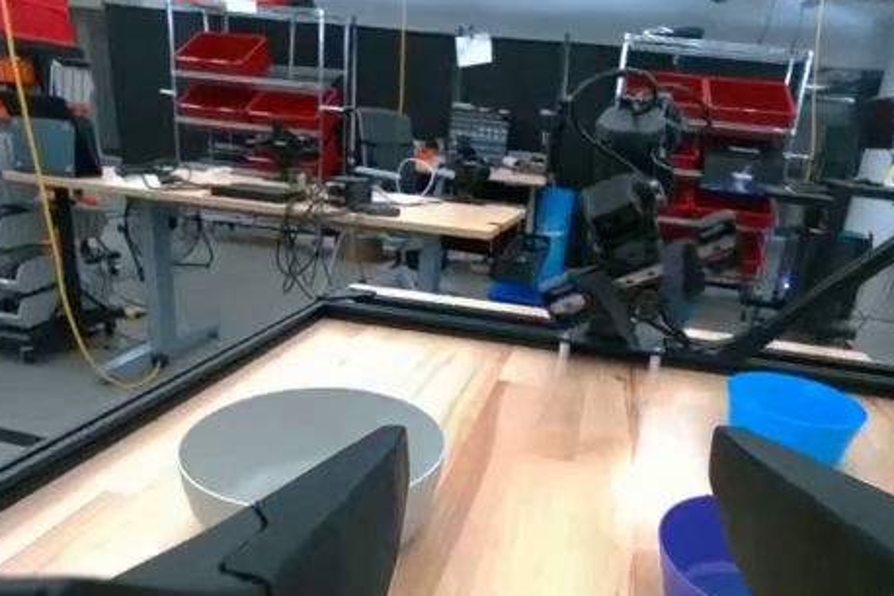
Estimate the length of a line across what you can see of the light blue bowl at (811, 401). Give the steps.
Actual span ≈ 11.1 cm
Edge pixels: (729, 384), (853, 436)
Span in the image = √((853 − 729)² + (436 − 384)²) = 134 px
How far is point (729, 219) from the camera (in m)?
0.555
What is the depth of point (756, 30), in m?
3.869
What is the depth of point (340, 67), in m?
3.717
